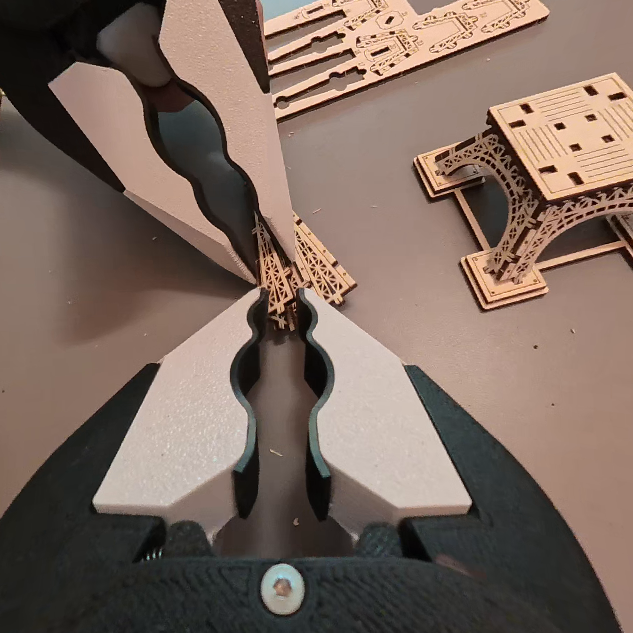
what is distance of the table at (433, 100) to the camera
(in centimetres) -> ~21.1 cm
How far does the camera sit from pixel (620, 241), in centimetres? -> ~16.4 cm
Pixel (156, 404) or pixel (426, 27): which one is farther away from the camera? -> pixel (426, 27)
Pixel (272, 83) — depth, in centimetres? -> ~23.4 cm
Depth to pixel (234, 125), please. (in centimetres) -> ~13.9 cm
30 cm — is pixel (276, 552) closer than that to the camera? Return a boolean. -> true
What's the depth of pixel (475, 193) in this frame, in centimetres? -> ~18.5 cm
